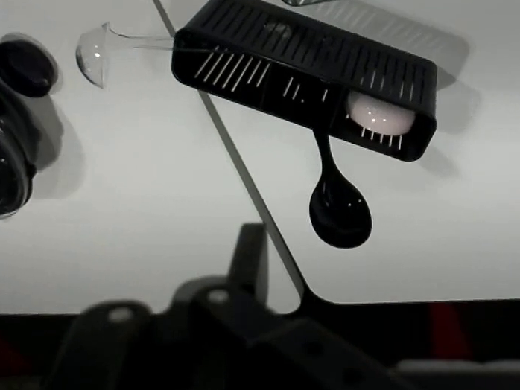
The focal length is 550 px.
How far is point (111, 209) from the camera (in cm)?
86.5
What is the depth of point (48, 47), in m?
0.681
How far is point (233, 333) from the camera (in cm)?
10.3
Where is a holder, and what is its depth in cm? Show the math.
Pixel: (306, 55)
Edge pixels: (182, 28), (434, 117)
Size in pixels = sqrt((434 - 182)^2 + (117 - 28)^2) = 267 px
Actual size: about 24.8 cm
Distance = focal length * actual size / size in pixels = 550 * 24.8 / 267 = 51.1 cm
